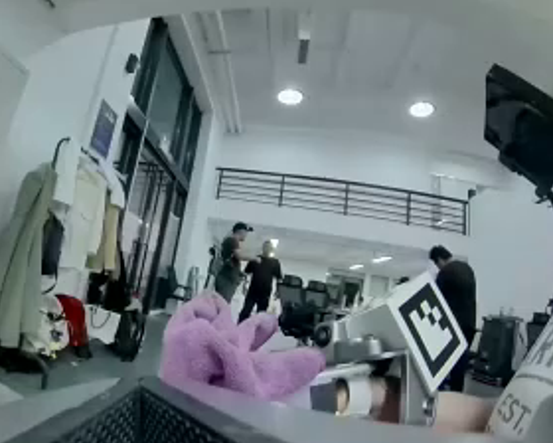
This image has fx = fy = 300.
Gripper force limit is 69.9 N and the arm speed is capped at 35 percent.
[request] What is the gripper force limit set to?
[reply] 69.9 N
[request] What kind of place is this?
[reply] It is a large indoor room with white walls and a high ceiling.
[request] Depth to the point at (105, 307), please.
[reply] 2.19m.
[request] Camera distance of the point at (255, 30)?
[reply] 4.62m.
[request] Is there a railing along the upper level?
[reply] Yes, there is.
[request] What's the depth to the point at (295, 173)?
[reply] 6.97m.
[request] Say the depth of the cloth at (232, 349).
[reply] 0.14m.
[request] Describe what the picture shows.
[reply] A pink fuzzy item and a black-and-white square marker are close to the camera, with people standing in a large white room and clothes hanging on a rack at the left.
